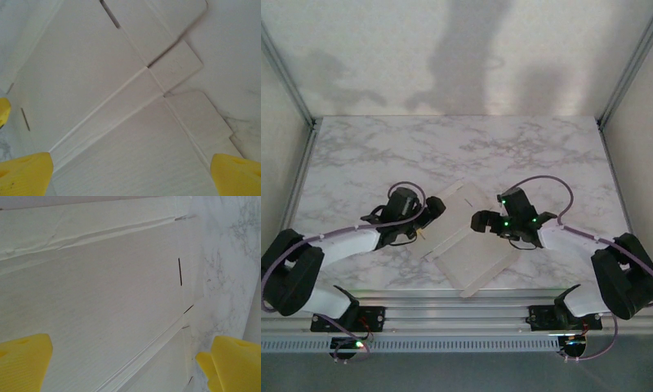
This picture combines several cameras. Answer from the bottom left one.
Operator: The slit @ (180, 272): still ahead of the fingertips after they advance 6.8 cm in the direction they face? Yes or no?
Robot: yes
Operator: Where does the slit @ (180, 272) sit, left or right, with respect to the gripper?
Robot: Right, no doubt.
